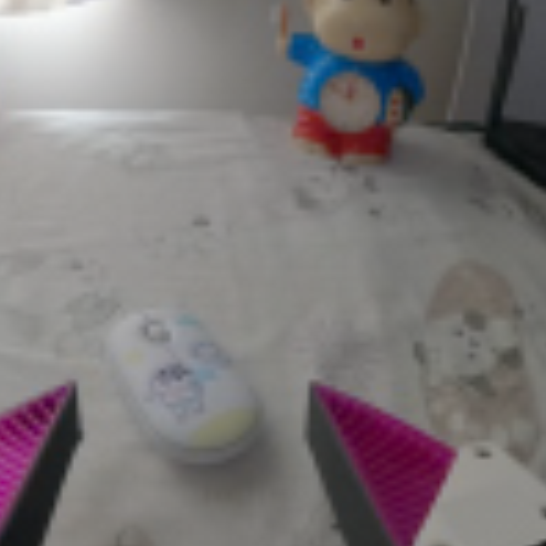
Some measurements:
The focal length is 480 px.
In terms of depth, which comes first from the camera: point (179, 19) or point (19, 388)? Point (19, 388).
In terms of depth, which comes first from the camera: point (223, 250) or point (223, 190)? Point (223, 250).
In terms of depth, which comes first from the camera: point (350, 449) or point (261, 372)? Point (350, 449).
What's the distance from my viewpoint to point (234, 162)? 47.0 cm.
